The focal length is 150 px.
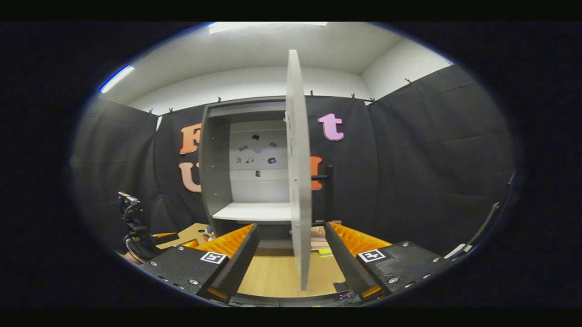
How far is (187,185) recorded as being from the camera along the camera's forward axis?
1.969ft

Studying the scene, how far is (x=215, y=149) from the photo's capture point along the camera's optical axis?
0.395 metres

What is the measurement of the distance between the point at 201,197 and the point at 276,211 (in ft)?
1.568

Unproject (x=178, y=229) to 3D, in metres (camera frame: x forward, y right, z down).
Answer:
(0.553, -0.606, 0.398)

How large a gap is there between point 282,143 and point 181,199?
60.5 centimetres

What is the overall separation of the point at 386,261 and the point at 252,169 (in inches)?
18.57

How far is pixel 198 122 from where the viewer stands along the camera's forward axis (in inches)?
24.91

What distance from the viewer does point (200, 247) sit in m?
0.073

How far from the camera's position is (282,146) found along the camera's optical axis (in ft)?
1.628

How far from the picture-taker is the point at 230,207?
0.412m

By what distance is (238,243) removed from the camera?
0.309ft

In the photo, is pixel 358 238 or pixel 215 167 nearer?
pixel 358 238

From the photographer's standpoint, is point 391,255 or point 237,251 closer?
point 391,255

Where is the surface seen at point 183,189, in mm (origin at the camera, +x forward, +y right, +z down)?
(594, -539, 141)

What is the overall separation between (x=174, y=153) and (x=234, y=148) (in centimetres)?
40.7

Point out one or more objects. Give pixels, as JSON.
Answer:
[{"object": "door", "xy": [298, 183]}]

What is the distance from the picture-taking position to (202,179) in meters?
0.327

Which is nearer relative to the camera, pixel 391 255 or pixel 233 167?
pixel 391 255
